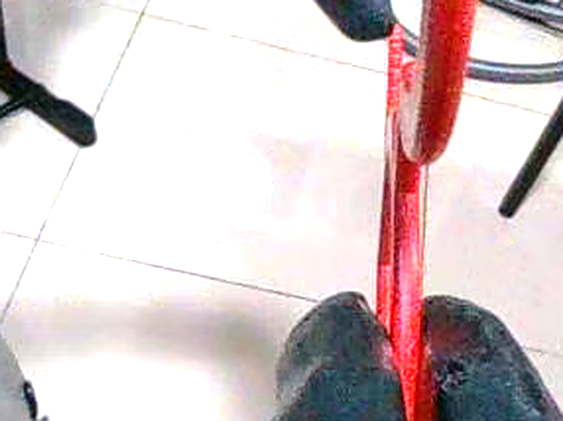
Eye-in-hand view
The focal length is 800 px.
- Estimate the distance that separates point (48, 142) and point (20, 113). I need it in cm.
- Approx. 7.8 centimeters.
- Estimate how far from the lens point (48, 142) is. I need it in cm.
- Approx. 126.1 centimeters.
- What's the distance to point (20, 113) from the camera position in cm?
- Approx. 129.4 centimeters.
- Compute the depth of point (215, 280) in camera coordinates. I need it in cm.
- Approx. 112.8 centimeters.
